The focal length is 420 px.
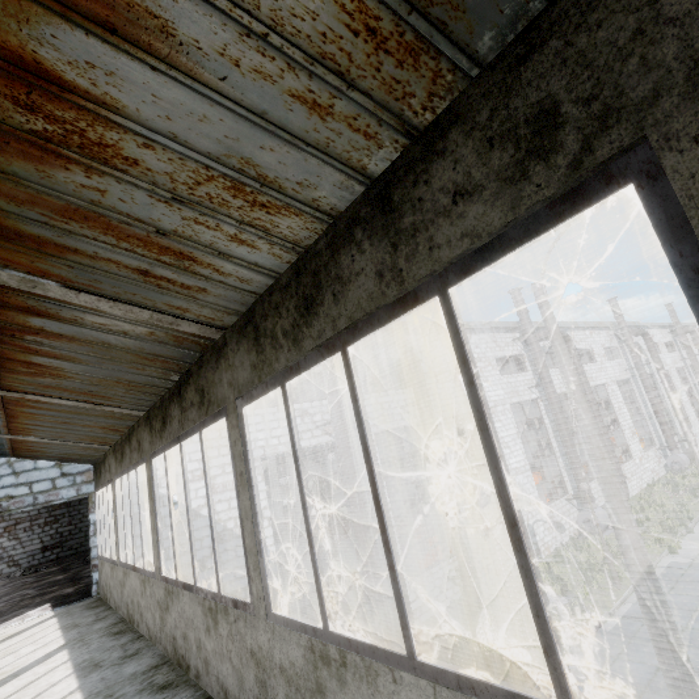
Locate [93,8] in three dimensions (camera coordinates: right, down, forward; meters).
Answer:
(-0.81, -1.09, 1.33)

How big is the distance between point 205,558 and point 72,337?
9770mm

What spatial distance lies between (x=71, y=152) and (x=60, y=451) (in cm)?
920

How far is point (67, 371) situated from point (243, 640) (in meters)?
3.14

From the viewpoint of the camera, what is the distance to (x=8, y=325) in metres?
3.58

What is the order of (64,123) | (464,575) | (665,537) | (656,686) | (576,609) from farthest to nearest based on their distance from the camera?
(665,537), (464,575), (576,609), (656,686), (64,123)

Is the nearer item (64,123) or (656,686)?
(64,123)

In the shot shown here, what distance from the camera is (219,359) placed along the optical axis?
3595mm

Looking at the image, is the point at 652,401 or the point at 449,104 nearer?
the point at 449,104

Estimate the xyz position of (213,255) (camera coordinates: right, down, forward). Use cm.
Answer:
(-81, -57, 254)

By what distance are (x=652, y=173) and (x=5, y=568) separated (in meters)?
31.0

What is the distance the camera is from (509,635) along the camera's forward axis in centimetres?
1326

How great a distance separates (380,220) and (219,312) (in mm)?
1773

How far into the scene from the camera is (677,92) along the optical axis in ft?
3.14

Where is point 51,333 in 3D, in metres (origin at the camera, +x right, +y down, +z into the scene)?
(-2.49, -0.15, 3.69)

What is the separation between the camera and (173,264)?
2647 mm

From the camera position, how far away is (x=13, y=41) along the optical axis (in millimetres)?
1448

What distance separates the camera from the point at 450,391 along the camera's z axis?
19.0 m

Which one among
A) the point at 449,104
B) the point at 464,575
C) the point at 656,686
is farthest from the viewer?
the point at 464,575

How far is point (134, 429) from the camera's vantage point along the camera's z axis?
6607mm

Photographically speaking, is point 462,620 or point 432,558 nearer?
point 462,620

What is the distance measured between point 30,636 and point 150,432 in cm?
546

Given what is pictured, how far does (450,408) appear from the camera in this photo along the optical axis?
18.7 m
